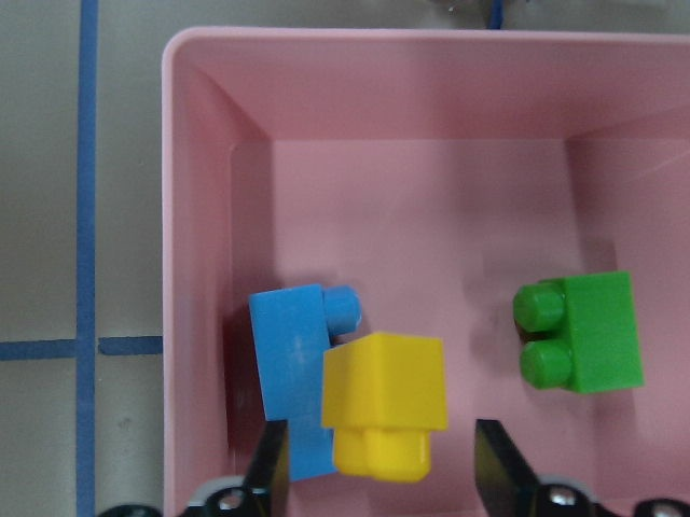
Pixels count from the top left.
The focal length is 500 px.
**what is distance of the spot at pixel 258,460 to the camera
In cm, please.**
The spot at pixel 258,460 lies at roughly 12.7 cm from the camera.

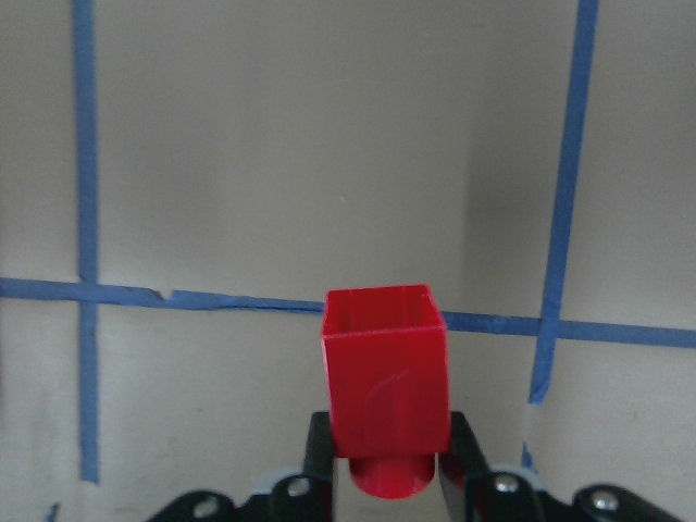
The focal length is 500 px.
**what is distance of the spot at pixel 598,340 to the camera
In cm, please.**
The spot at pixel 598,340 lies at roughly 26.5 cm from the camera.

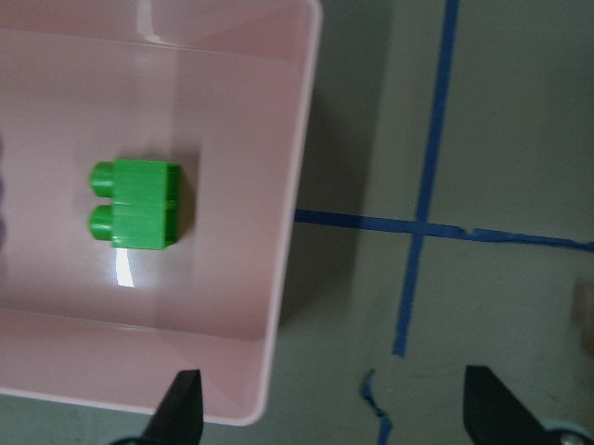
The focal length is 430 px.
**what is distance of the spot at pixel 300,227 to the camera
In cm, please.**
The spot at pixel 300,227 lies at roughly 33.4 cm from the camera.

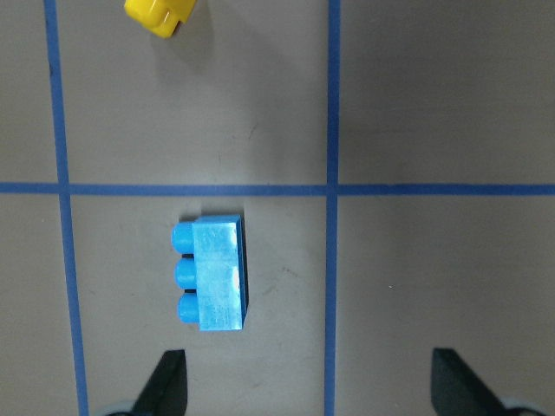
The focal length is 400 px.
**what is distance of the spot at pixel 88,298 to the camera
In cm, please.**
The spot at pixel 88,298 lies at roughly 36.0 cm from the camera.

